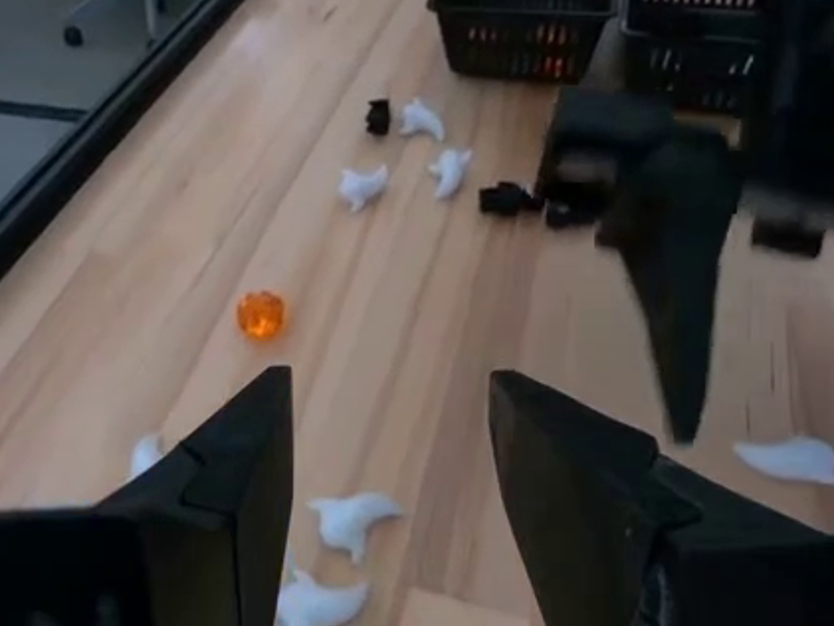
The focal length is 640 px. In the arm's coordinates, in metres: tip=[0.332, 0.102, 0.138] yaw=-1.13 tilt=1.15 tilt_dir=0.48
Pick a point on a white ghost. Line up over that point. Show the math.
White ghost: pixel (799, 460)
Where the gripper would land: below the image
Offset right in the image ≈ 0.139 m
Offset up in the image ≈ 0.058 m
Image right, in the arm's axes = (cos(yaw), sin(yaw)) = (cos(-1.13), sin(-1.13)) = (0.427, -0.904)
Image up, in the arm's axes = (-sin(yaw), cos(yaw)) = (0.904, 0.427)
Move = offset right · image right + offset up · image up = 0.139 · (0.427, -0.904) + 0.058 · (0.904, 0.427) = (0.112, -0.101) m
Target = tip + move = (0.332, 0.102) + (0.112, -0.101) = (0.444, 0.001) m
Length of the move = √(0.112² + (-0.101)²) = 0.151 m
Lined up before moving (within 0.02 m)? 0.151 ≥ 0.02, so no
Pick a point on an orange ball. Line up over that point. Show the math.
Orange ball: pixel (262, 308)
Where the gripper would land: below the image
Offset right in the image ≈ -0.069 m
Offset up in the image ≈ 0.145 m
Image right, in the arm's axes = (cos(yaw), sin(yaw)) = (cos(-1.13), sin(-1.13)) = (0.427, -0.904)
Image up, in the arm's axes = (-sin(yaw), cos(yaw)) = (0.904, 0.427)
Move = offset right · image right + offset up · image up = -0.069 · (0.427, -0.904) + 0.145 · (0.904, 0.427) = (0.102, 0.124) m
Target = tip + move = (0.332, 0.102) + (0.102, 0.124) = (0.434, 0.226) m
Length of the move = √(0.102² + 0.124²) = 0.161 m
Lined up before moving (within 0.02 m)? 0.161 ≥ 0.02, so no
